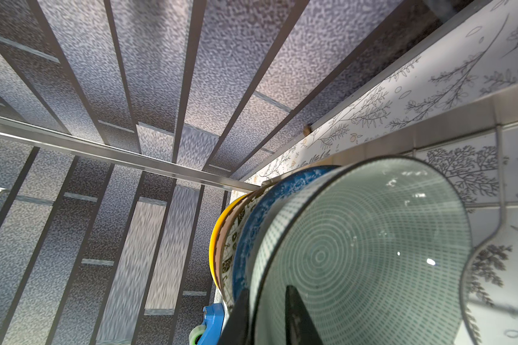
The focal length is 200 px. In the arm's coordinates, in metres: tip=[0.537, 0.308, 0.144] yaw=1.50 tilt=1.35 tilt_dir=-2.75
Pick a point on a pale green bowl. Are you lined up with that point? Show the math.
Pale green bowl: pixel (365, 251)
Going straight down, the gripper lands at: (349, 305)
Offset right in the image ≈ 0.015 m
Offset up in the image ≈ 0.024 m
Image right, in the arm's axes = (cos(yaw), sin(yaw)) = (cos(1.50), sin(1.50)) = (0.071, 0.997)
Image up, in the arm's axes = (-sin(yaw), cos(yaw)) = (-0.997, 0.071)
Move = offset right × image right + offset up × image up = 0.015 × (0.071, 0.997) + 0.024 × (-0.997, 0.071) = (-0.023, 0.017) m
Target = tip + move = (0.537, 0.308) + (-0.023, 0.017) = (0.514, 0.325) m
Length of the move = √((-0.023)² + 0.017²) = 0.029 m
Lined up (within 0.02 m)? 0.029 ≥ 0.02, so no
